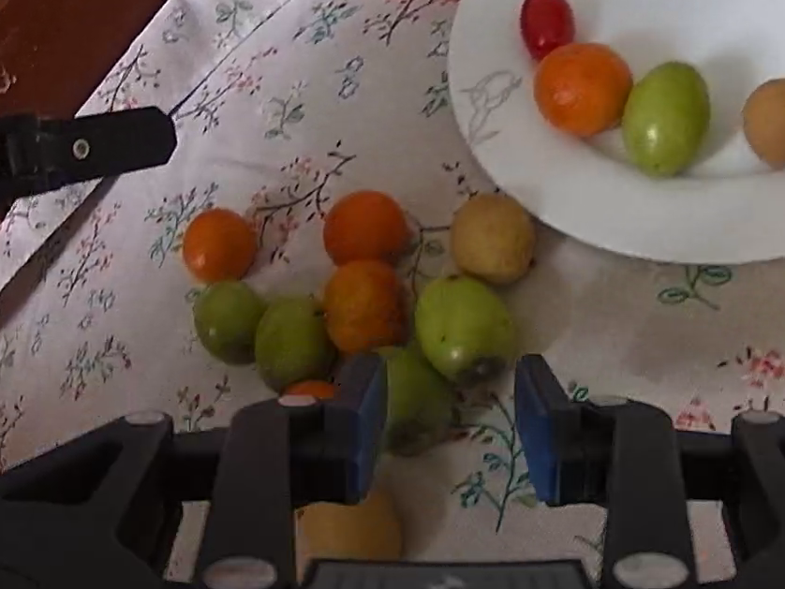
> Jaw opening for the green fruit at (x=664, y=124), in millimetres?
25 mm
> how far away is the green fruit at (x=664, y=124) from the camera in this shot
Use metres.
0.195 m
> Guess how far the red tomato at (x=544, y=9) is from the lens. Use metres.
0.245 m
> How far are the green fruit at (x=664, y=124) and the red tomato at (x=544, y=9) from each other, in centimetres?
7.4 cm
